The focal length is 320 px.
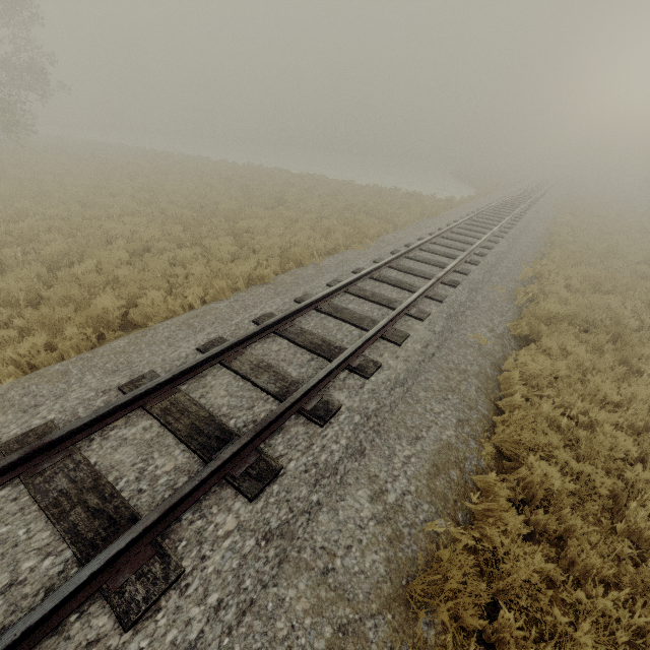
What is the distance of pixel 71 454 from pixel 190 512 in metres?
1.49

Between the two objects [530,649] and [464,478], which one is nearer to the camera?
[530,649]

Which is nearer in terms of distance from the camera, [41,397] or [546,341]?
[41,397]

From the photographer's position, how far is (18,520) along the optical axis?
114 inches

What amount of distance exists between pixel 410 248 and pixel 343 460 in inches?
325

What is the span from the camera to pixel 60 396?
4.36 meters

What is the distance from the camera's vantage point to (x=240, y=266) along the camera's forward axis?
28.6 feet

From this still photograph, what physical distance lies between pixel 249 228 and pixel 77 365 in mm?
9251

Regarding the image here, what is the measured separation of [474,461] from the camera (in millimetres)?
4340

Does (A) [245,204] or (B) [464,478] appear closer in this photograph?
(B) [464,478]

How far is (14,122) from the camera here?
1908 centimetres

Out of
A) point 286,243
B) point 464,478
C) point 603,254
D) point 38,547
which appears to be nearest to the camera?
point 38,547

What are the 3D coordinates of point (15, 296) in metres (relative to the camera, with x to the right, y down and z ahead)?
(-6.24, -0.58, 6.56)

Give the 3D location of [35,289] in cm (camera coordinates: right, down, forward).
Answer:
(-638, -77, 715)

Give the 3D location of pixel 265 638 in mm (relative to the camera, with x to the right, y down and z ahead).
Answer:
(-458, 2414, 2504)

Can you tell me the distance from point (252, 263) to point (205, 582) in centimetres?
729

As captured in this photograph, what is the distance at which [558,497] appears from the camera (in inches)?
159

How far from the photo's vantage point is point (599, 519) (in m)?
4.16

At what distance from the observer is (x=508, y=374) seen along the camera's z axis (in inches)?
229

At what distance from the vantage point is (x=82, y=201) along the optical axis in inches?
528

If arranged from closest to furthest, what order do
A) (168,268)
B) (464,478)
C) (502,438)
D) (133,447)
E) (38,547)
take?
(38,547) < (133,447) < (464,478) < (502,438) < (168,268)

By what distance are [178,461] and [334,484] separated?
5.69 feet
